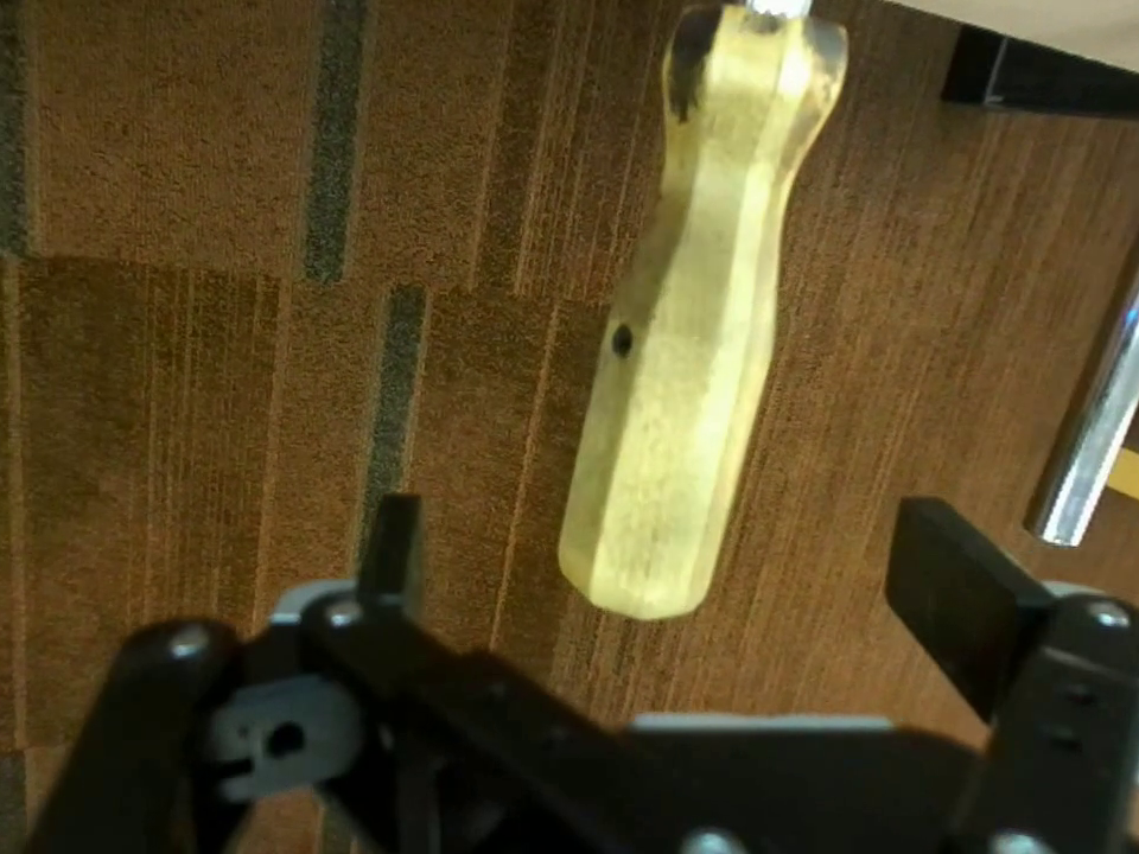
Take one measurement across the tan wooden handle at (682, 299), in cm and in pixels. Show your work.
Real size ≈ 3.3 cm
Opposite edges: (618, 283), (776, 324)
Apparent size = sqrt((776 - 618)^2 + (324 - 283)^2) = 163 px
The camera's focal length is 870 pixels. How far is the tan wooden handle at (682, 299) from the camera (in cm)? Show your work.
Distance from the camera = focal length * real size / apparent size = 870 * 3.3 / 163 = 17.6 cm
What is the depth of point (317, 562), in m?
1.04
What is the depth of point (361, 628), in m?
0.11
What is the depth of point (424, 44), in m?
0.91
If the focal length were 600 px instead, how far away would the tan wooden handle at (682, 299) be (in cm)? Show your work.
Distance from the camera = focal length * real size / apparent size = 600 * 3.3 / 163 = 12.1 cm
